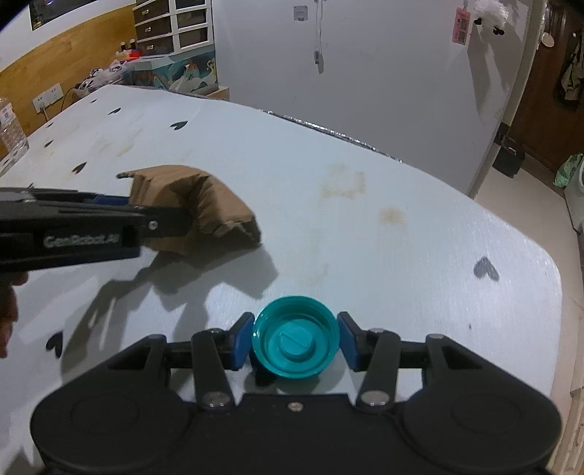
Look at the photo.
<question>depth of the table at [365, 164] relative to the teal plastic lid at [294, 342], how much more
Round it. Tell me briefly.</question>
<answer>Just about 0.14 m.</answer>
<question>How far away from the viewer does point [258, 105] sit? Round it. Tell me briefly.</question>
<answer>Close to 1.02 m.</answer>
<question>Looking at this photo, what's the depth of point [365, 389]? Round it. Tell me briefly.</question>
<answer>Close to 0.06 m.</answer>
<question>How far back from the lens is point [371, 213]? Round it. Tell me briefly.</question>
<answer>Depth: 0.23 m.</answer>
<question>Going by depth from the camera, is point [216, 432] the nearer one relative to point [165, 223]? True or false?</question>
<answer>true</answer>
